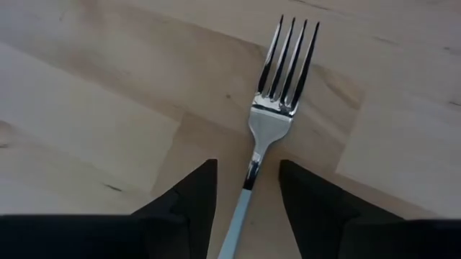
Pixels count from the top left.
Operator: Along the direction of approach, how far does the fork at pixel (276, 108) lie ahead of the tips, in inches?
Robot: Around 0.5 inches forward.
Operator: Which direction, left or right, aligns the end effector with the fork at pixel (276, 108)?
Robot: Should be right.
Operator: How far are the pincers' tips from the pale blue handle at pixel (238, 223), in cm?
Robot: My estimate: 2.5 centimeters.
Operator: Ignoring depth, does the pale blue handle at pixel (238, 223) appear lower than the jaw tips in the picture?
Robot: Yes.
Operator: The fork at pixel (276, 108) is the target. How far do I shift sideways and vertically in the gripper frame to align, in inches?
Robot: Go 0.4 inches right and 1.1 inches up.
